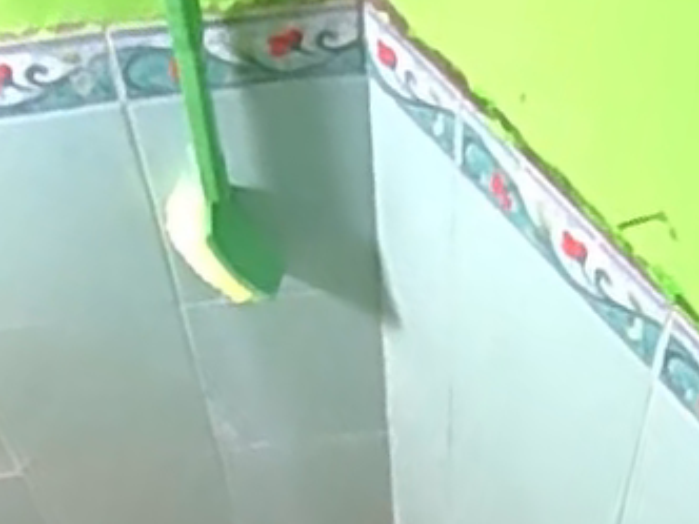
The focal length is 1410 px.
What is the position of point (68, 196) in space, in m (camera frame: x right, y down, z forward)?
(-0.227, -0.052, 1.136)

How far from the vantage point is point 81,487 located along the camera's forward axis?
59.22 inches

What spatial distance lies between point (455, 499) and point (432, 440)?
6.7cm

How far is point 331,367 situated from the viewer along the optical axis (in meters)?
1.37

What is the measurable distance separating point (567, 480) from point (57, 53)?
497 millimetres

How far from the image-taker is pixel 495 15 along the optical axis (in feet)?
2.92

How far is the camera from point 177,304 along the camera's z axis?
1248 millimetres

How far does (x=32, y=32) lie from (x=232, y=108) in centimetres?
16.0

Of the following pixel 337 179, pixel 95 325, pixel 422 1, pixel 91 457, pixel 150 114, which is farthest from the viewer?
pixel 91 457

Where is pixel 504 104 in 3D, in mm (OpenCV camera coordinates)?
(96, -98, 898)

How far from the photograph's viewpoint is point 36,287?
1237 millimetres

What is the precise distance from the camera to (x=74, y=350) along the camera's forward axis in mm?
1313

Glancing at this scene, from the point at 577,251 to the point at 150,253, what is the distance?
1.445ft

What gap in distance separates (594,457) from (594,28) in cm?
33.4

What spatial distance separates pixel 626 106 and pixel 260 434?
73.0 centimetres

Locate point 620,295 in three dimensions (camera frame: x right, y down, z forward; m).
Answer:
(0.162, 0.021, 0.857)

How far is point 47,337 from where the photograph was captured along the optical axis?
129.5cm

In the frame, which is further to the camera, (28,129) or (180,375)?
(180,375)

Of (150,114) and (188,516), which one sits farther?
(188,516)

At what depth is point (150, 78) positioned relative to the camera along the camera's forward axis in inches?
40.40

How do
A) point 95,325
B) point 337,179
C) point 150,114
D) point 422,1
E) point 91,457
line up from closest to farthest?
point 422,1, point 150,114, point 337,179, point 95,325, point 91,457

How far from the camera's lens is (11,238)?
1.19m

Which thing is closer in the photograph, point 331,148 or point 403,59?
point 403,59
